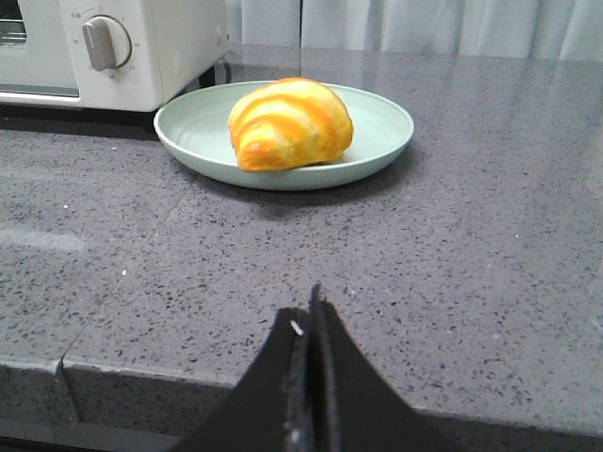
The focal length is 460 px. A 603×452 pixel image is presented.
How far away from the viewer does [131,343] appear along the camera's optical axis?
0.640 feet

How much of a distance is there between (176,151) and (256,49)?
43.8 cm

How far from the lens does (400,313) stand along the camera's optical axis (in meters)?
0.21

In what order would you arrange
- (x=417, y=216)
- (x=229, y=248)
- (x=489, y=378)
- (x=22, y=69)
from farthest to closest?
1. (x=22, y=69)
2. (x=417, y=216)
3. (x=229, y=248)
4. (x=489, y=378)

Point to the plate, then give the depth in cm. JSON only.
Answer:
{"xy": [378, 118], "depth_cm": 39.9}

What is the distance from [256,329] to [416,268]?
9.2 centimetres

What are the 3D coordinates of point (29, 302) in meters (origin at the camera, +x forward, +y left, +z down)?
(0.215, 0.124, 0.040)

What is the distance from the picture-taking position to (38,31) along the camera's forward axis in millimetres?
343

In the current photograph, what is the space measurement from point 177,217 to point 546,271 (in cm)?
20.8

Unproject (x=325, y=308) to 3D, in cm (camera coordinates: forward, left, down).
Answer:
(11.2, -0.7, 2.3)

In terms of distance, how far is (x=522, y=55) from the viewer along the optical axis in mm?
677

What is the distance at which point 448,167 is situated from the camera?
13.85 inches

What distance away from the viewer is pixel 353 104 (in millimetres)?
421

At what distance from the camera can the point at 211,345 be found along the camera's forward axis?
0.20m

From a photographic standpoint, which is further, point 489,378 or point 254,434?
point 489,378

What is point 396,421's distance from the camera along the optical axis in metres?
0.07

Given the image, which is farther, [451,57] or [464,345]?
[451,57]

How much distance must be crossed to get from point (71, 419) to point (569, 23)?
29.41 inches
